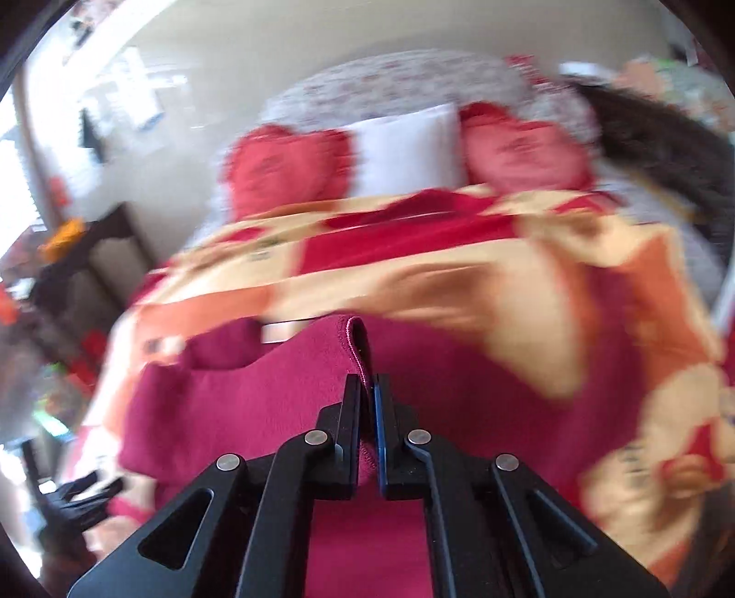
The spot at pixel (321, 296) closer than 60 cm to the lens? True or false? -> True.
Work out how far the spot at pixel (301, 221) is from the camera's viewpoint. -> About 42.9 cm.
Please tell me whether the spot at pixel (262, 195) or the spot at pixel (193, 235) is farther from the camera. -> The spot at pixel (193, 235).
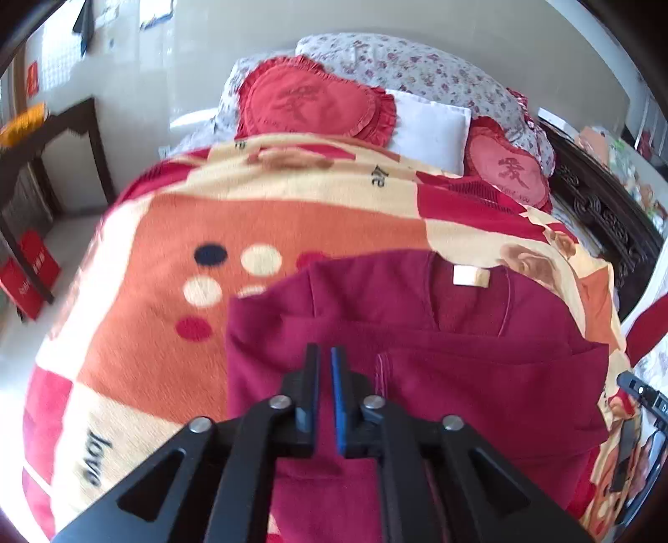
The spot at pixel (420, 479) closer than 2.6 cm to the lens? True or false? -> False.
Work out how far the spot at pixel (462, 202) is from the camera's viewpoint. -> About 32.7 cm.
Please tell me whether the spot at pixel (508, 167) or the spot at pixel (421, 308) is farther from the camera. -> The spot at pixel (508, 167).
